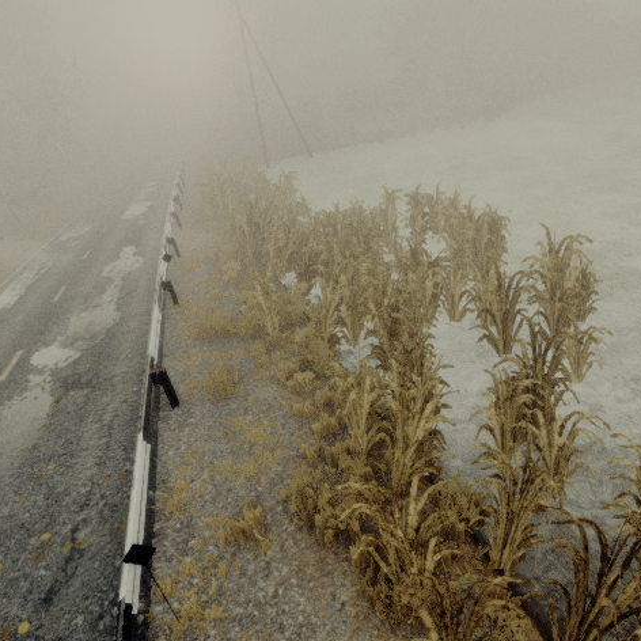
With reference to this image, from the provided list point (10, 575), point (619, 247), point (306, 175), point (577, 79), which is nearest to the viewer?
point (10, 575)

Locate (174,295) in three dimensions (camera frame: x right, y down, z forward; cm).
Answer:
(-430, -77, 1251)

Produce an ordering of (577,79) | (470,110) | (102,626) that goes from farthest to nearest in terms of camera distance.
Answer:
(577,79) → (470,110) → (102,626)

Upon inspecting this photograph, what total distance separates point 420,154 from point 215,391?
24.4 meters

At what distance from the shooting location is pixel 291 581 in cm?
513

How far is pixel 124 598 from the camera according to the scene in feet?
14.1

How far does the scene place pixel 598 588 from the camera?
367cm

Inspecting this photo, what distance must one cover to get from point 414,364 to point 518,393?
1.57 metres

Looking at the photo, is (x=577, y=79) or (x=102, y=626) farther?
(x=577, y=79)

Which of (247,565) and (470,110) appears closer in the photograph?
(247,565)

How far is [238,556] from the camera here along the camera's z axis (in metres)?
5.52

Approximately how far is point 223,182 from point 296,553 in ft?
63.4

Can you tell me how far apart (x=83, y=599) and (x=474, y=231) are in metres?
10.3

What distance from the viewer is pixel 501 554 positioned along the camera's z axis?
4983mm

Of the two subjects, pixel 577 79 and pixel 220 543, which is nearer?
pixel 220 543

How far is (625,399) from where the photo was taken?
700 centimetres

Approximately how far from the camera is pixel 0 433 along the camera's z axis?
27.2 ft

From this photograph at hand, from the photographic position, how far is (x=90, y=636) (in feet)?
15.8

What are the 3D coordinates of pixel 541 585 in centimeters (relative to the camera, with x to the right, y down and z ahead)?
(232, 280, 493)

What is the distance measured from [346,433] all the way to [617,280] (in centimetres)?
754

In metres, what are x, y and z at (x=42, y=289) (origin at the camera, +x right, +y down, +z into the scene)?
(-10.67, -1.20, 16.11)
